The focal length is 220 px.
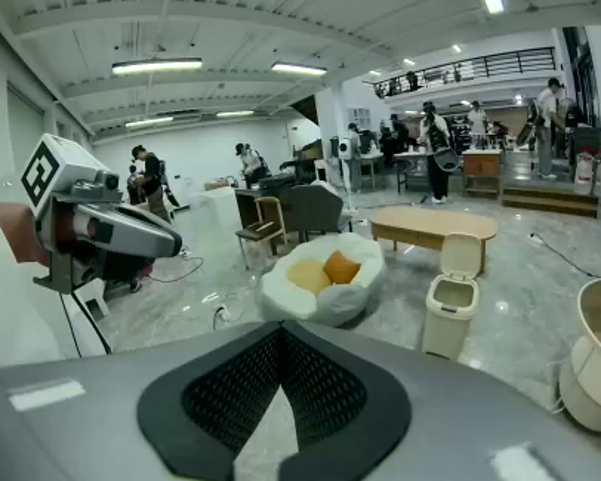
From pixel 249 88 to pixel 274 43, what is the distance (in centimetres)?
208.0

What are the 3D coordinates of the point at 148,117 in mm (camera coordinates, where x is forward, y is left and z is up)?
(4186, 3667, 2911)

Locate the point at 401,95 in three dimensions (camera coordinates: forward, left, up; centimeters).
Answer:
(560.2, -314.6, 428.4)

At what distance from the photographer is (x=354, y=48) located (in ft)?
9.43

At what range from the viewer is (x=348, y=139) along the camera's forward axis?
14.079 feet

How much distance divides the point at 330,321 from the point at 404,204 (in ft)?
9.67

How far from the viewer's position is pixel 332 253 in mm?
1714

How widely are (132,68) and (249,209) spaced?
235.8cm

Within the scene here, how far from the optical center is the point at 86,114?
3.11m

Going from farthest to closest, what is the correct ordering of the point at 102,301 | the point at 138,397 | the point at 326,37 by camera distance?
the point at 326,37 > the point at 102,301 > the point at 138,397

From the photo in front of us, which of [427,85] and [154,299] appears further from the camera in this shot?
[427,85]

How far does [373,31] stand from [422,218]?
3239 millimetres

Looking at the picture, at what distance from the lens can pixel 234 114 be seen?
16.959ft

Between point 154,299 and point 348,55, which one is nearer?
point 154,299

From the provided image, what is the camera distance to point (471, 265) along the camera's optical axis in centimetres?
94.3

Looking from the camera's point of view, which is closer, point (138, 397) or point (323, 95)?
point (138, 397)

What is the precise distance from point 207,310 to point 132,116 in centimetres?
486.7

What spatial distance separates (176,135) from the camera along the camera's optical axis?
473.8cm

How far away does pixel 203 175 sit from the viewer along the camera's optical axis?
17.400 ft

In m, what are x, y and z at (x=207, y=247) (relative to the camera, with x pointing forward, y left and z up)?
(3.060, 1.330, -0.124)

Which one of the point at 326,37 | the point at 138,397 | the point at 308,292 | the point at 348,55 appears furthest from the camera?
the point at 348,55

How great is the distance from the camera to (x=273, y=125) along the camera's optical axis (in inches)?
227.65

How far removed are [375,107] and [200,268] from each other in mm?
6337
